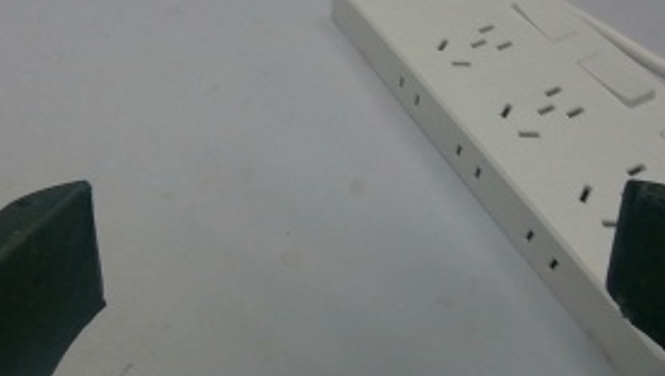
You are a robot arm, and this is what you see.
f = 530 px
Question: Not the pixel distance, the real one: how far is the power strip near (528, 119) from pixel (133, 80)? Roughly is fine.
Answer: About 19 cm apart.

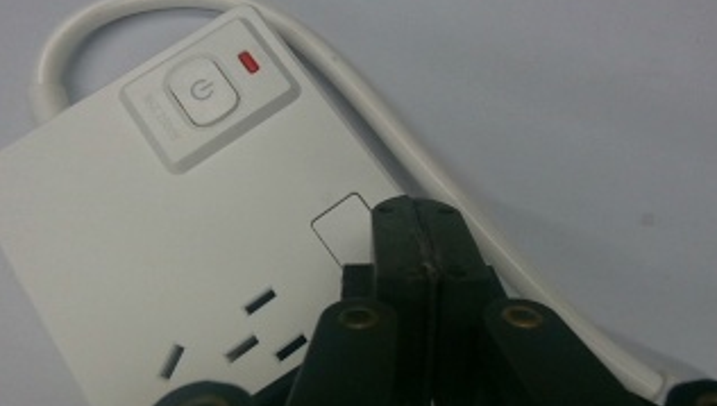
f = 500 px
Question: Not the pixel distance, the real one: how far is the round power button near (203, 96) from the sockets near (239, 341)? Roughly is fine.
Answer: About 6 cm apart.

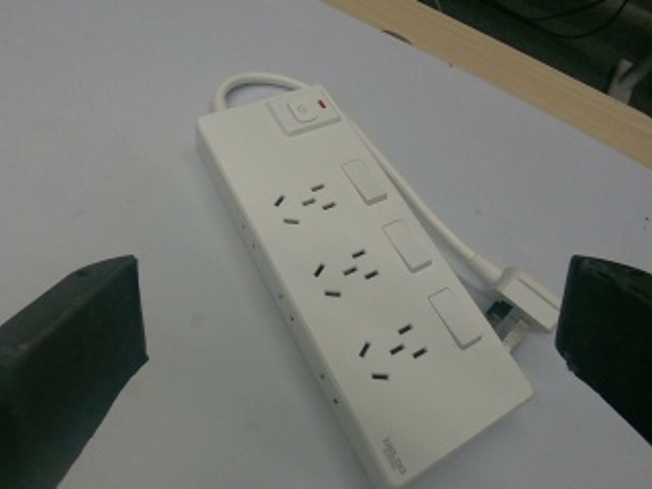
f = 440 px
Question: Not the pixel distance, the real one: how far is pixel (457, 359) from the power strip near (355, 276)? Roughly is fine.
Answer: About 6 cm apart.

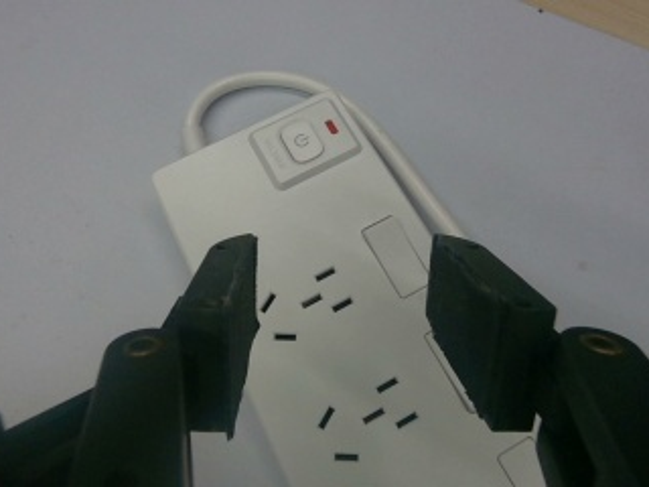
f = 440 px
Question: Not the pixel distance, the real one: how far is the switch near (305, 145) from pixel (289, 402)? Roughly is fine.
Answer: About 10 cm apart.

